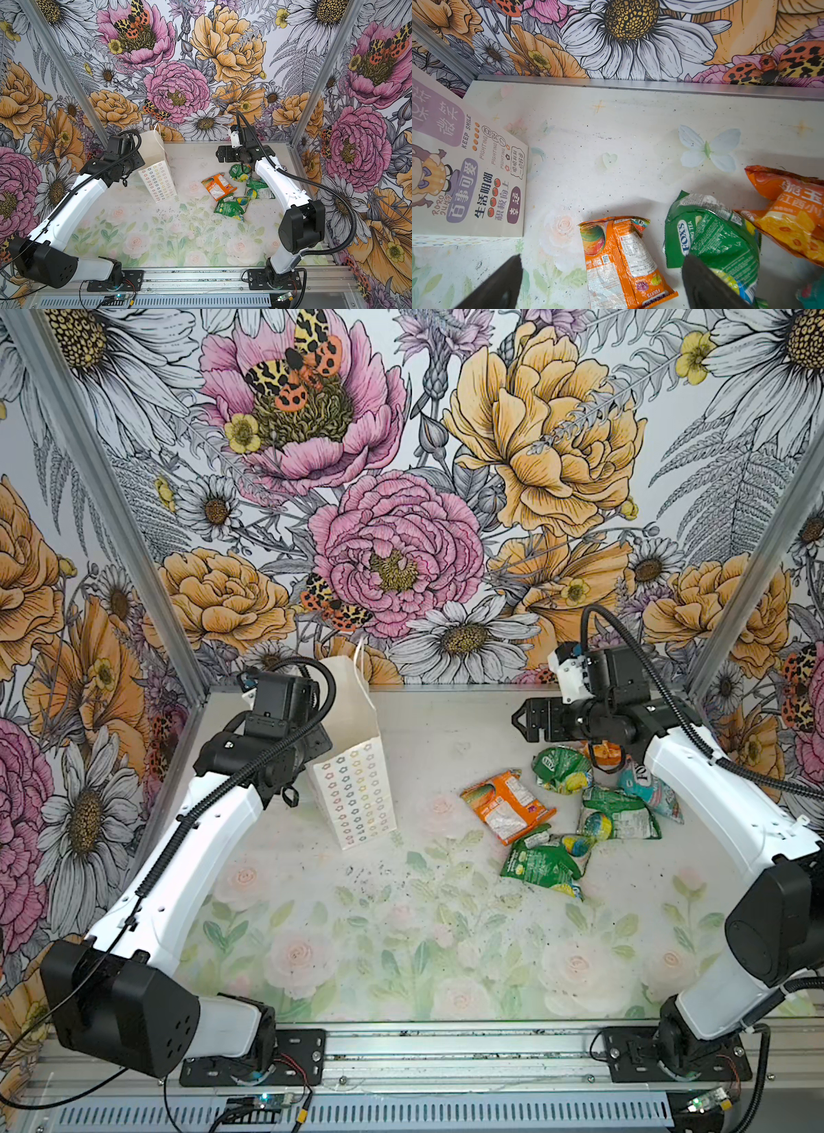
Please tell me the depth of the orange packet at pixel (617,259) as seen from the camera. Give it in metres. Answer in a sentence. Its depth is about 0.275 metres.
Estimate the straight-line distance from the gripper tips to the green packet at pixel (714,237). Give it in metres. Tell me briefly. My estimate: 0.200 metres.
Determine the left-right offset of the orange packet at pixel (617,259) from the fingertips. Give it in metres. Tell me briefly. Close to 0.026 metres right.
